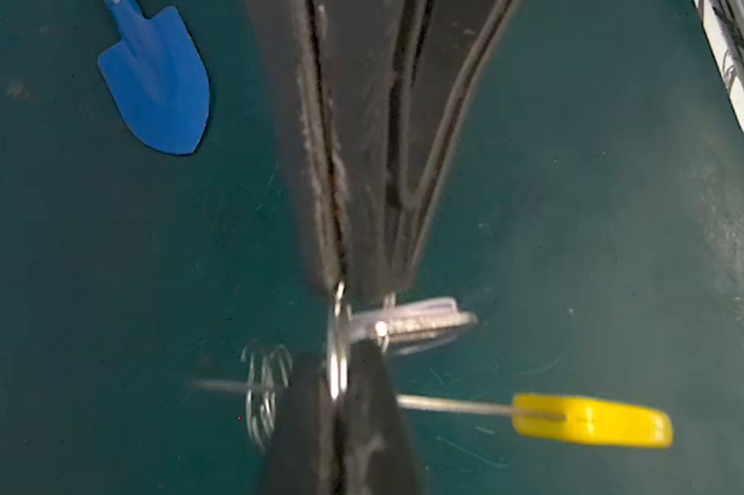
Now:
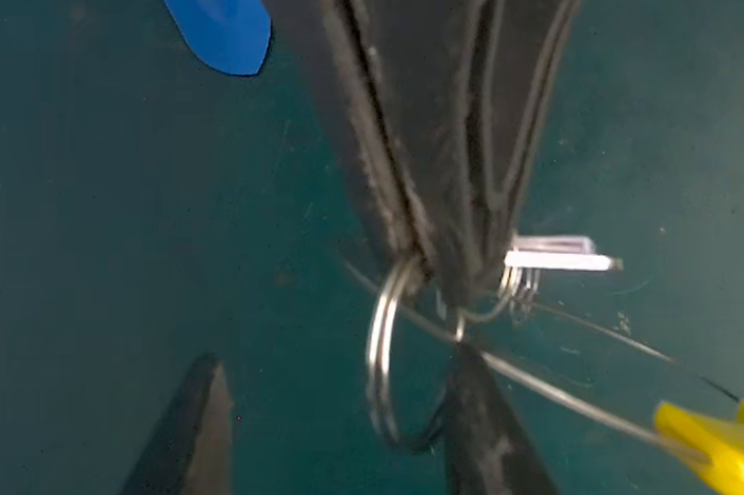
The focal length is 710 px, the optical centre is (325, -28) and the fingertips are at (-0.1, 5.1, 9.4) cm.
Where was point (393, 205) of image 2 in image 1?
[321, 173]
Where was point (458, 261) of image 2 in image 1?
[369, 241]
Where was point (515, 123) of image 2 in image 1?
[430, 132]
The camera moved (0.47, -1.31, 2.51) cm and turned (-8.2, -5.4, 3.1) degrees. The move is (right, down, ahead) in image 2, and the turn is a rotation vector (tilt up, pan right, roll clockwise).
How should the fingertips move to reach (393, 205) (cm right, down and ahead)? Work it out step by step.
Same point in image 1: (321, 173)
Lens distortion: small
Corrected for the turn = (321, 173) rotated by (8.2, 5.4, -3.1) degrees = (395, 66)
Disparity in y = 66 - 205 = -139 px
Pixels from centre = 66 - (-28) = 94 px
Depth = (focal length * move down - pixels from centre * move ahead) / disparity = (710 * (-1.31) - 94 * 2.51) / (-139) = (-930.1 - 235.94) / (-139) = -1166.04 / (-139) = 8.4 cm
Right of the camera ~ 0.8 cm
Down from the camera ~ 2.6 cm
Offset = (right, down, depth) - fingertips = (0.8, 2.6, 8.4) - (-0.1, 5.1, 9.4) = (0.9, -2.5, -1.0) cm
Between the fingers? no
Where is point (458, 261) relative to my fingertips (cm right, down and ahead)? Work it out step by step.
Same point in image 1: (369, 241)
Lens distortion: small
Corrected for the turn = (369, 241) rotated by (8.2, 5.4, -3.1) degrees = (445, 128)
Disparity in y = 128 - 261 = -133 px
Pixels from centre = 128 - (-28) = 156 px
Depth = (focal length * move down - pixels from centre * move ahead) / disparity = (710 * (-1.31) - 156 * 2.51) / (-133) = (-930.1 - 391.56) / (-133) = -1321.66 / (-133) = 9.9 cm
Right of the camera ~ 1.9 cm
Down from the camera ~ 3.7 cm
Offset = (right, down, depth) - fingertips = (1.9, 3.7, 9.9) - (-0.1, 5.1, 9.4) = (2.0, -1.4, 0.5) cm
Between the fingers? maybe
